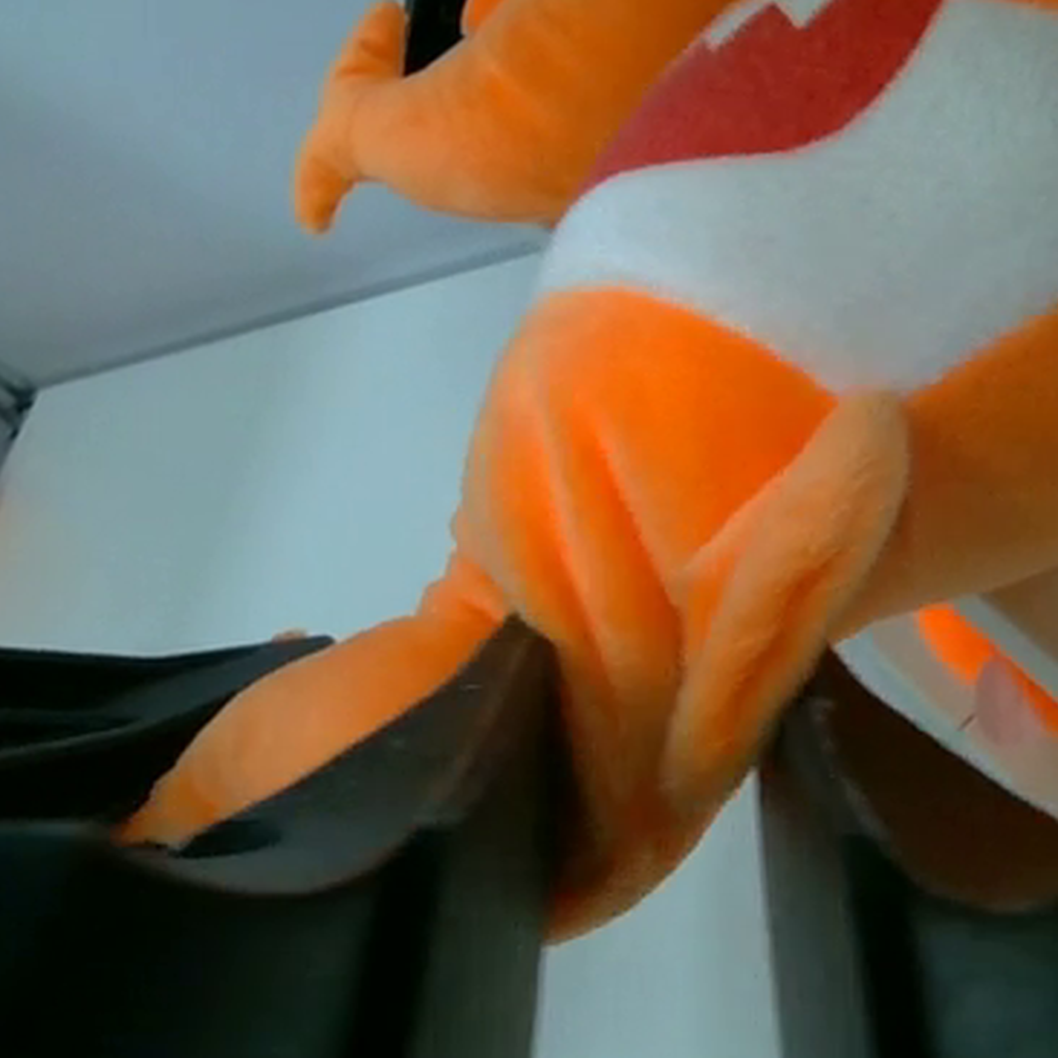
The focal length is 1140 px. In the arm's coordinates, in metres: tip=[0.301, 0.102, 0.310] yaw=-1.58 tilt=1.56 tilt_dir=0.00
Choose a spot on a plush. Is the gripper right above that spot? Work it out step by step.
Plush: pixel (987, 224)
Spot straight below the gripper: (659, 617)
Error right in the picture ≈ 0.054 m
Error up in the picture ≈ 0.020 m
Picture right, in the arm's axes = (cos(yaw), sin(yaw)) = (cos(-1.58), sin(-1.58)) = (-0.009, -1.000)
Picture up, in the arm's axes = (-sin(yaw), cos(yaw)) = (1.000, -0.009)
Move = error right · picture right + error up · picture up = 0.054 · (-0.009, -1.000) + 0.020 · (1.000, -0.009) = (0.020, -0.054) m
Goal = tip + move = (0.301, 0.102) + (0.020, -0.054) = (0.321, 0.048) m
Distance to move = √(0.020² + (-0.054)²) = 0.058 m
Lined up (within 0.02 m)? 0.058 ≥ 0.02, so no
